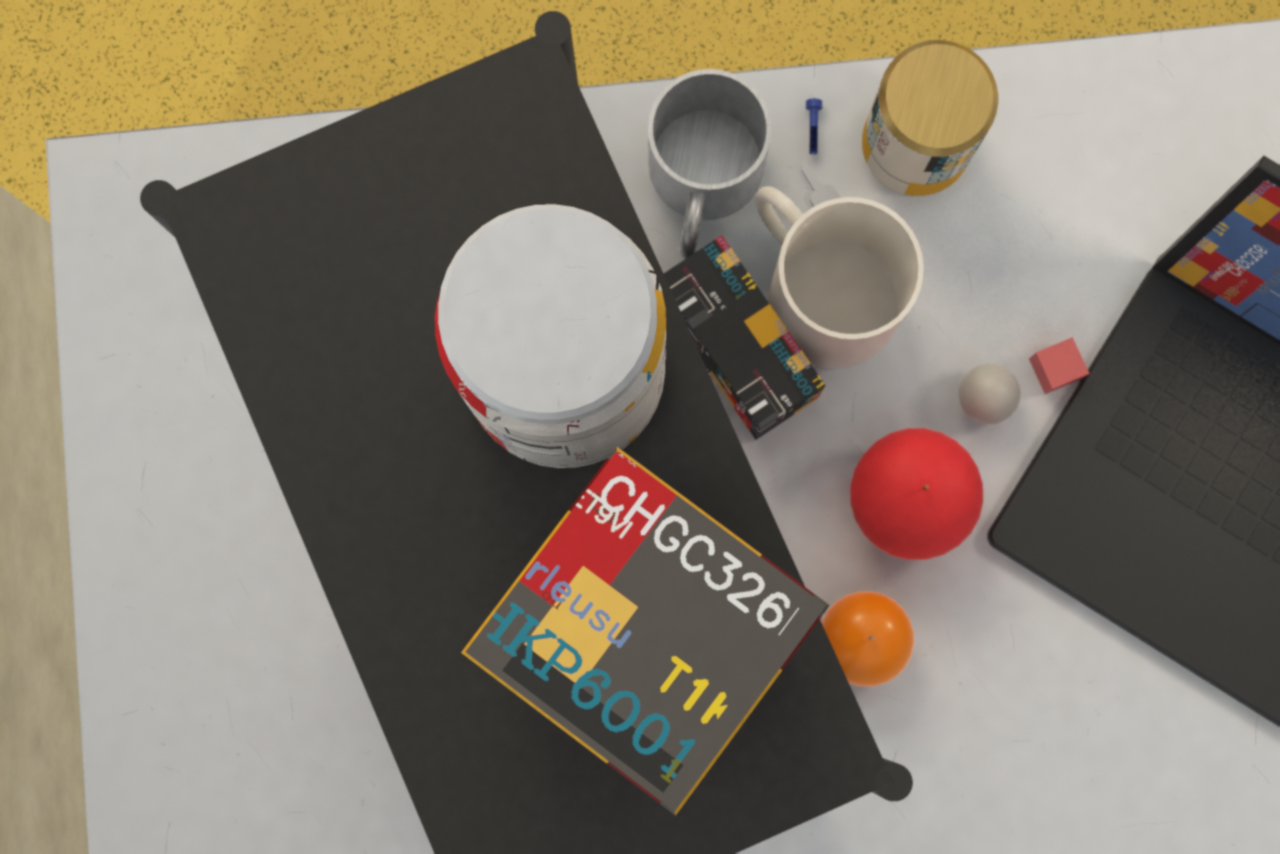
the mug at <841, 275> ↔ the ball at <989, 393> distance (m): 0.13
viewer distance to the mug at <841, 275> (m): 1.31
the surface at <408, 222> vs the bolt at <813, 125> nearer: surface at <408, 222>
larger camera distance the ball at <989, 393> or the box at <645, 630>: ball
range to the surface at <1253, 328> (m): 1.29
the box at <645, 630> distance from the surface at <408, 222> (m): 0.27
